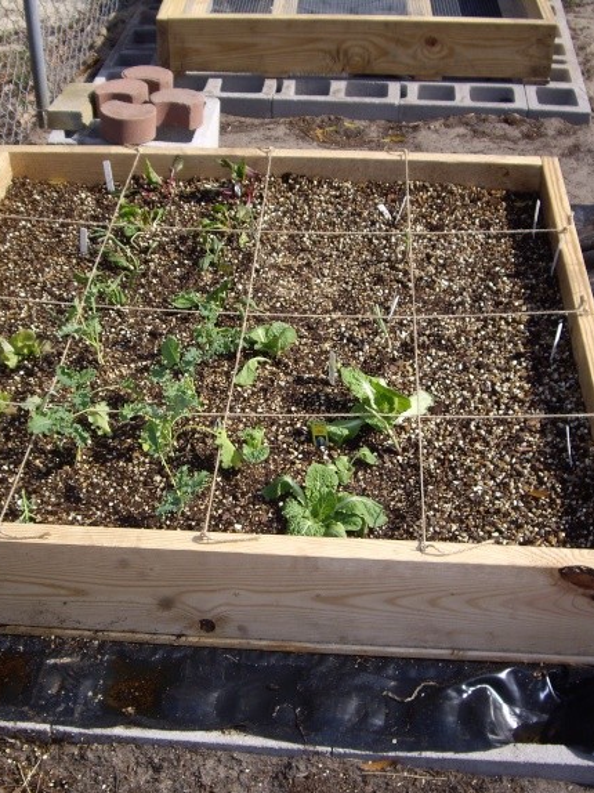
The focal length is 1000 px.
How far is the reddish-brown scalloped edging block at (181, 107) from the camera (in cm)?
433.2
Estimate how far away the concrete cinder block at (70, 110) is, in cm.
474.6
